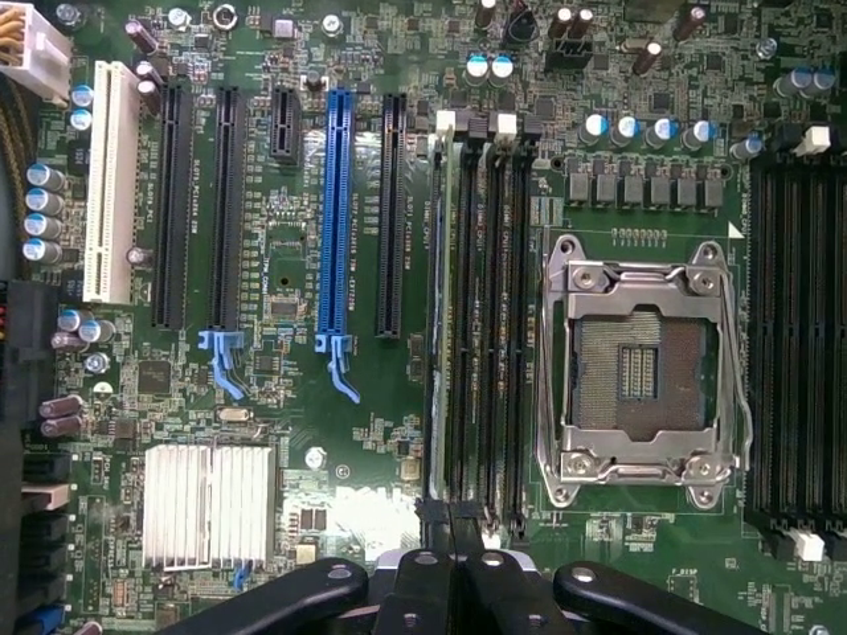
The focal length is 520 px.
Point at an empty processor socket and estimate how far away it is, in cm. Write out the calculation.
Pixel: (641, 364)
Opposite edges: (642, 483), (646, 262)
Size in pixels = √((646 - 642)² + (483 - 262)²) = 221 px
Real size ≈ 8.4 cm
Depth = focal length · real size / size in pixels = 520 · 8.4 / 221 = 19.8 cm
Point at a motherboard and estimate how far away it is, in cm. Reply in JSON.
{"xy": [265, 437], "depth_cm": 19.6}
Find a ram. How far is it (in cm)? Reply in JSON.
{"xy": [449, 319], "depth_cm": 19.8}
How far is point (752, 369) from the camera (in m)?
0.200
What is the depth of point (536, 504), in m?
0.198
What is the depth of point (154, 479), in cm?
18.5
